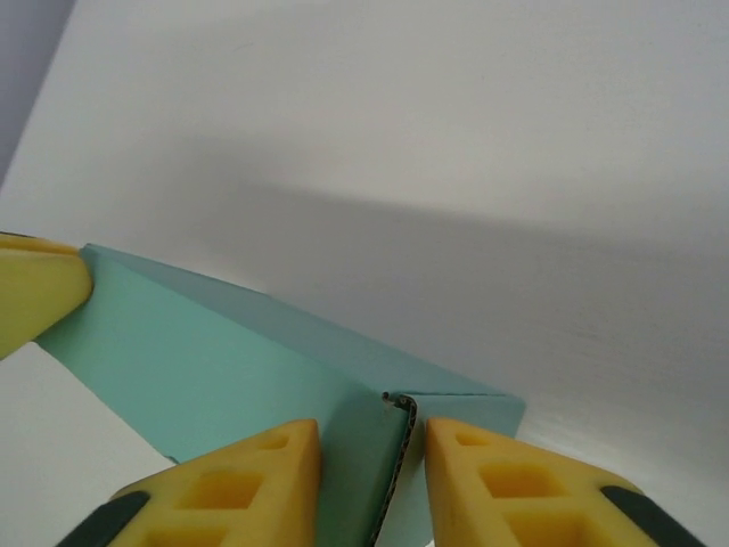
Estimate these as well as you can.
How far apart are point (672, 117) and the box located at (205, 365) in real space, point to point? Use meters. 0.188
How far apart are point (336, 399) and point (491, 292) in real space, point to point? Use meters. 0.108
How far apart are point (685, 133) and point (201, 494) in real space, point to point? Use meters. 0.194
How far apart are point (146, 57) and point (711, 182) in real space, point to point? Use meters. 0.436
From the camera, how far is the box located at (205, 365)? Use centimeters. 12.2
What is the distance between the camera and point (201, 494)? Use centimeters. 6.9
